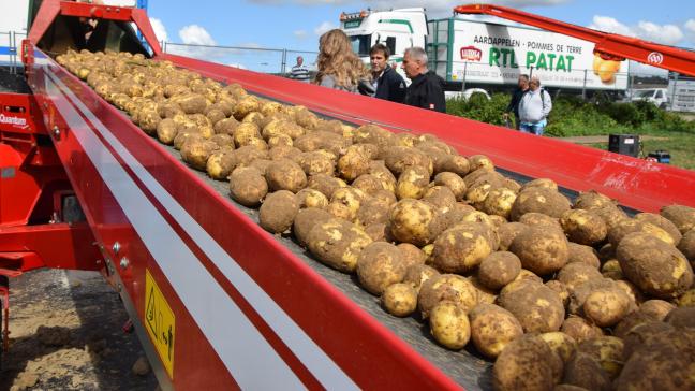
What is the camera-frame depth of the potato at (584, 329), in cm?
159.7
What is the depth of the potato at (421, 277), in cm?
177.4
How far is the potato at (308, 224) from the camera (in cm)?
202.7
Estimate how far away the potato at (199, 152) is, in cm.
268.8
